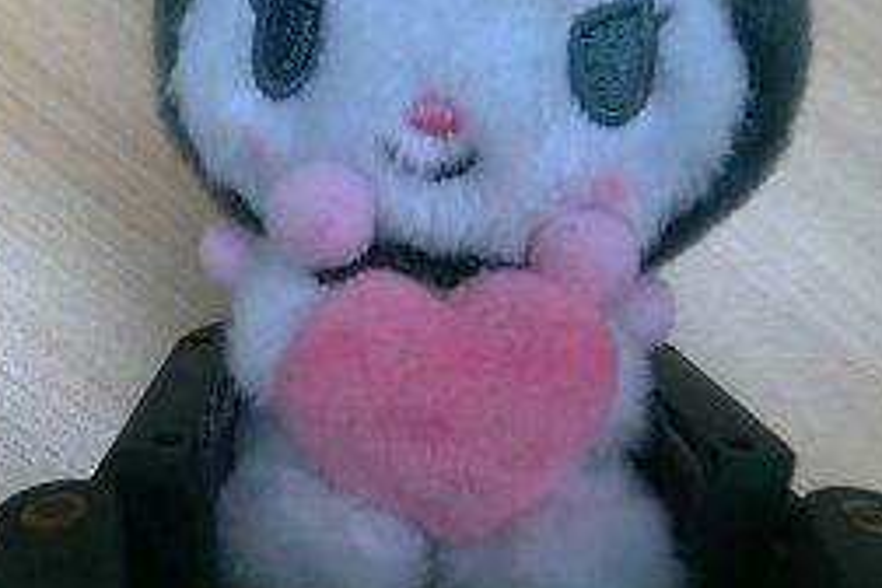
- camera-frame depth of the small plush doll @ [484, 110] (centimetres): 6
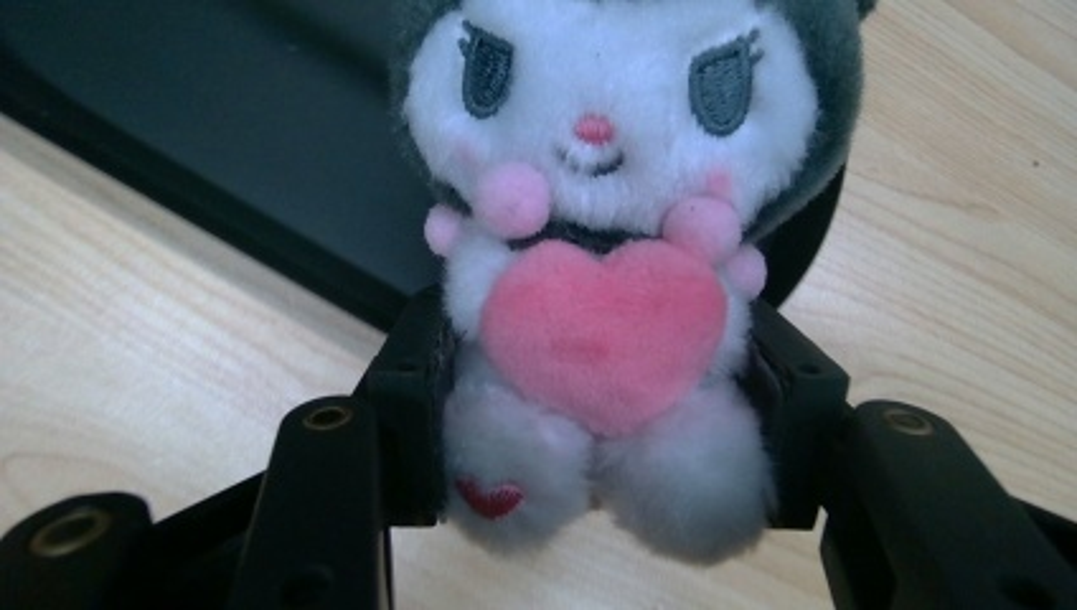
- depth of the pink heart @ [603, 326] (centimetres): 6
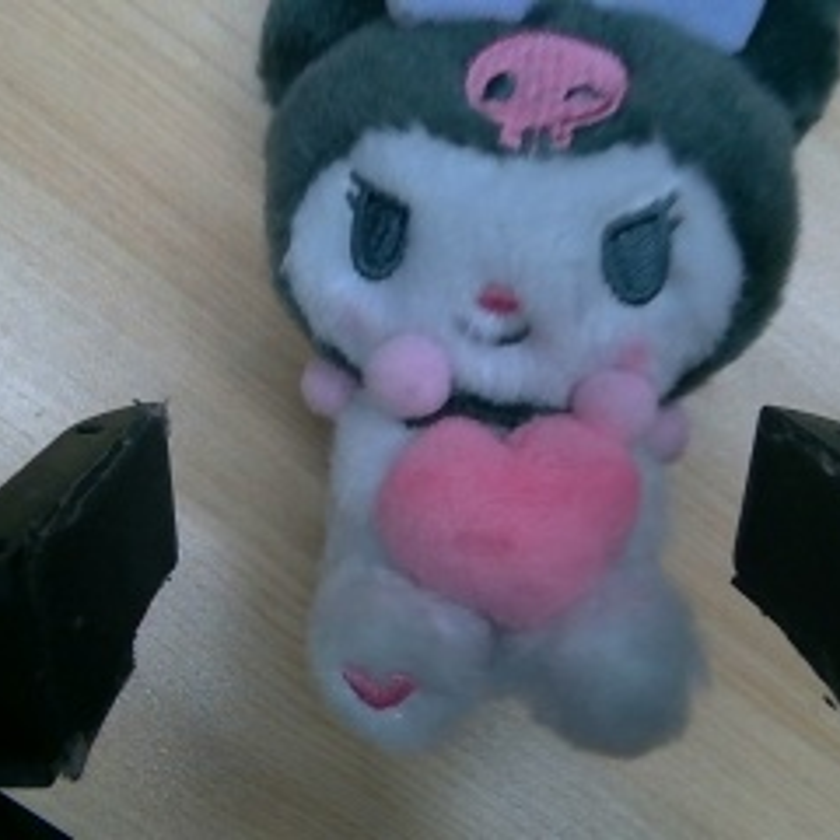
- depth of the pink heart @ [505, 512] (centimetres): 9
